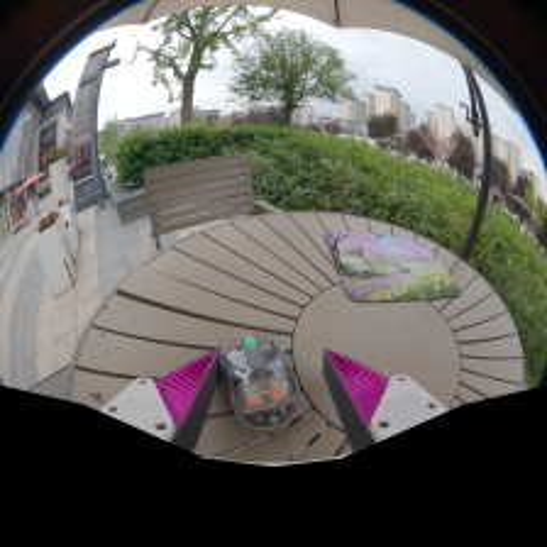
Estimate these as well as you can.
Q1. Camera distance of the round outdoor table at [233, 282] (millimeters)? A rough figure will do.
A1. About 312 mm.

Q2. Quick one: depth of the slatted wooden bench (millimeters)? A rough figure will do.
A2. About 846 mm.

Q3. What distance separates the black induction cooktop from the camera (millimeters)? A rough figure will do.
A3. I can't see the black induction cooktop here.

